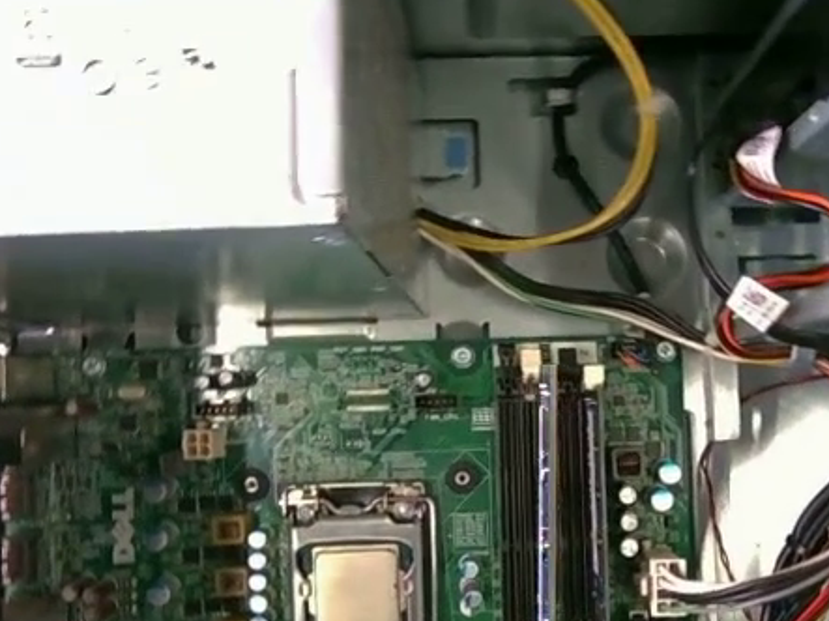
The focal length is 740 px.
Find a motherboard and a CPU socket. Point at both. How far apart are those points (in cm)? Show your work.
Motherboard: at (287, 541), depth ≈ 26.1 cm
CPU socket: at (358, 534), depth ≈ 25.8 cm
Gap in the image plane ≈ 2.6 cm
Depth gap = 26.1 − 25.8 = 0.3 cm
Straight-line distance = √(gap in the image plane² + depth gap²) = √(2.6² + 0.3²) = 2.6 cm
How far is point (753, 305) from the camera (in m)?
0.198
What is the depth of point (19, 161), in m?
0.125
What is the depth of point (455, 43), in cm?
27.2
